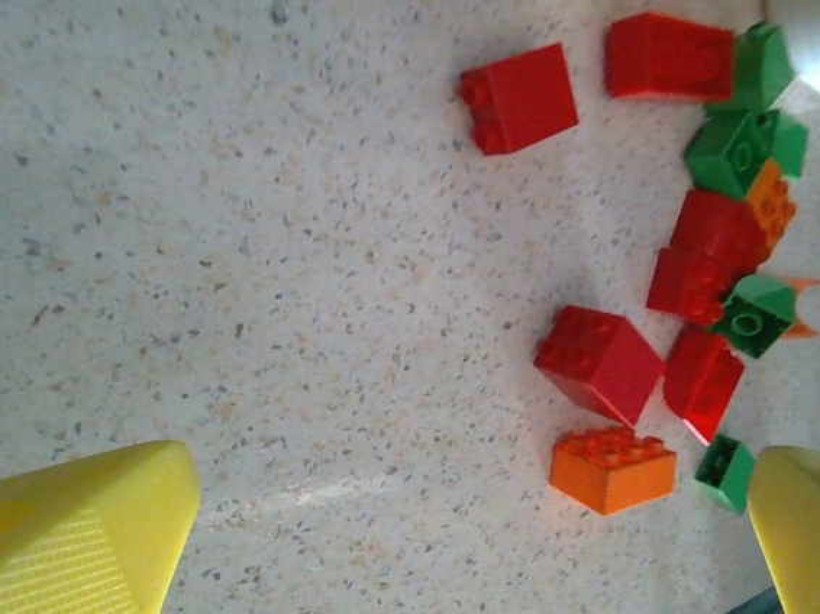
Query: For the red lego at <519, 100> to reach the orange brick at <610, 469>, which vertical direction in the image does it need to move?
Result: Down
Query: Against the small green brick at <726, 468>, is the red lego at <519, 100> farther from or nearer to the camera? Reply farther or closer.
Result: Closer
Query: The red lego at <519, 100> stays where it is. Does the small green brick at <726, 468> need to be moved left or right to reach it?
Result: Left
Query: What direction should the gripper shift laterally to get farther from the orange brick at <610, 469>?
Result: Left
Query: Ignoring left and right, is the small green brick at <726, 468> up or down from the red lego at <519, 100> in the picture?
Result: Down
